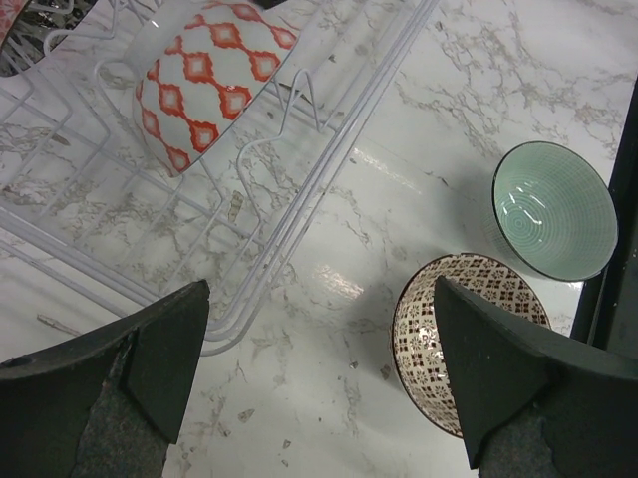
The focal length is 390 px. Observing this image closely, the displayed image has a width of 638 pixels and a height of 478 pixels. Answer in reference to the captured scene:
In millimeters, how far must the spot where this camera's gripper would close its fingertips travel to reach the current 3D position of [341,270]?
154

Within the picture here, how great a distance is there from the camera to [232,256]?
0.287 meters

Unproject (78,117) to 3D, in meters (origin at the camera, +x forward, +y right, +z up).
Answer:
(0.288, -0.184, 0.092)

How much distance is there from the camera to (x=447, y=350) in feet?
0.436

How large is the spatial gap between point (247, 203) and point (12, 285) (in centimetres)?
16.2

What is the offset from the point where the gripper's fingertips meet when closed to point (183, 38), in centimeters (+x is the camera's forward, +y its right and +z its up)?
(3.4, -6.5, 11.5)

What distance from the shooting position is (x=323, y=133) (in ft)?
1.085

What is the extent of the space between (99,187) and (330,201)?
0.560ft

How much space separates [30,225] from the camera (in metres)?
0.261

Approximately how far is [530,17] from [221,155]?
378 mm

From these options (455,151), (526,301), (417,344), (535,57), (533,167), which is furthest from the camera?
(535,57)

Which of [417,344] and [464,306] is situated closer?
[464,306]

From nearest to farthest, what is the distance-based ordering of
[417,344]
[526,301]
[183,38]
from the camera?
[183,38]
[526,301]
[417,344]

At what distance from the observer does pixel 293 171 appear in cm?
31.5

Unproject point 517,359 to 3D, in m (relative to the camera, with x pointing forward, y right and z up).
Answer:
(0.084, 0.042, -0.026)

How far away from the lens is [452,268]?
0.269m

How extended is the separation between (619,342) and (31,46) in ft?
1.697

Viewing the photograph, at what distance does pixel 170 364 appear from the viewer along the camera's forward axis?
11.2 centimetres

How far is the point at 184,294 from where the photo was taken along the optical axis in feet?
0.411

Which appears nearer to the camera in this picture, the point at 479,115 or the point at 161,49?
the point at 161,49

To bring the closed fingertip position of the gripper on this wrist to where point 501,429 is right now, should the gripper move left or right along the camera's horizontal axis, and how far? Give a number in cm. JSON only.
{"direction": "right", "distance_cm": 4.4}

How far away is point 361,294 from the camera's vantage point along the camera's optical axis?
11.87 inches

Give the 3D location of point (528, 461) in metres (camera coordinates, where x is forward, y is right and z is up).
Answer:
(0.081, 0.043, -0.046)

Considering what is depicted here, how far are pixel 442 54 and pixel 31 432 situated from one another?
16.56 inches

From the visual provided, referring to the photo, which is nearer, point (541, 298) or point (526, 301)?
point (526, 301)

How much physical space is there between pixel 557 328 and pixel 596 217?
0.098 m

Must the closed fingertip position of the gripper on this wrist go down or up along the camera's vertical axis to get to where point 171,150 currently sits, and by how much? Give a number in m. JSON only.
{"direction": "up", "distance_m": 0.065}
